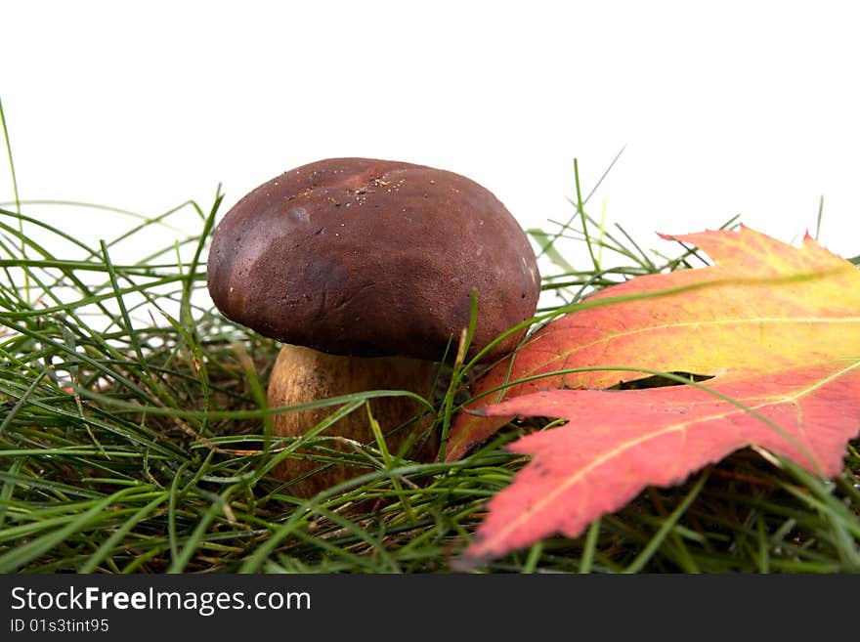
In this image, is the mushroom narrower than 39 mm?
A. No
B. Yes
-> A.
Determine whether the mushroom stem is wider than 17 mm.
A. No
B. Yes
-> B.
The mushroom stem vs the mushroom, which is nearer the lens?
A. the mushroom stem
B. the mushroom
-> B.
